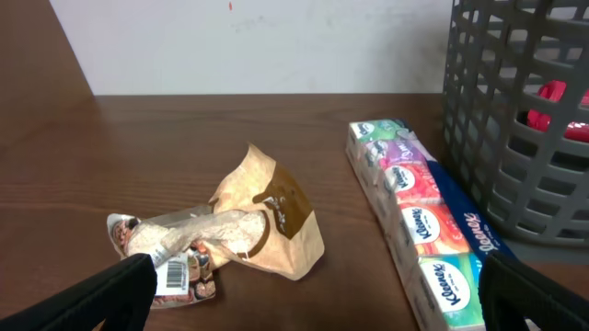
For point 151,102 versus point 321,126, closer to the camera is point 321,126.
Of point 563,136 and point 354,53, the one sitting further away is point 354,53.
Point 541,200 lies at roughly 222 millimetres from the camera.
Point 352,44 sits 545 millimetres from the camera.
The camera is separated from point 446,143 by 379 millimetres.
